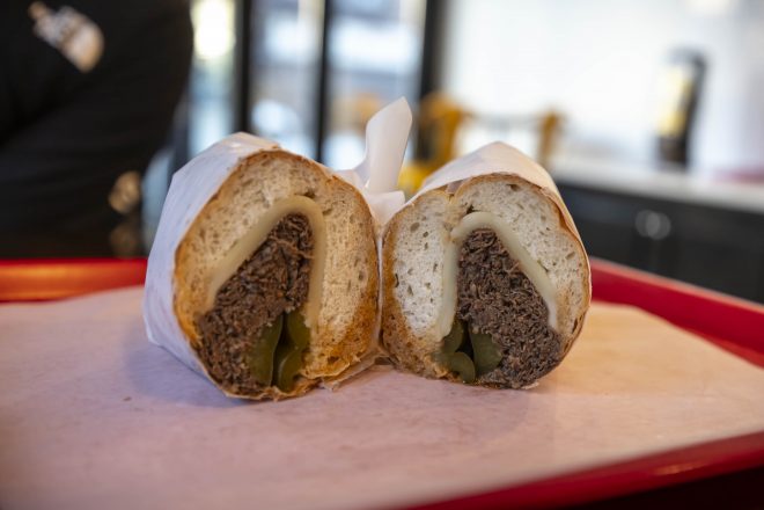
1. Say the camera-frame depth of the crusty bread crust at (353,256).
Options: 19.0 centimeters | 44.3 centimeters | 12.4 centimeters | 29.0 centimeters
44.3 centimeters
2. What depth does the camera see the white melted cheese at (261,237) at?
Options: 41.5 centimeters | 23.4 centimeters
41.5 centimeters
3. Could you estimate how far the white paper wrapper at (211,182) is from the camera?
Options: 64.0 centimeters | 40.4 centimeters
40.4 centimeters
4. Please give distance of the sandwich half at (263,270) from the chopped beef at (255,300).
1.1 centimeters
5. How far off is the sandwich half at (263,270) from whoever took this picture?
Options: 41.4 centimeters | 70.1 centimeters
41.4 centimeters
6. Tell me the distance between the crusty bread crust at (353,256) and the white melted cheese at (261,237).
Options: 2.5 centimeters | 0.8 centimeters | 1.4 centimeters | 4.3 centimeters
4.3 centimeters
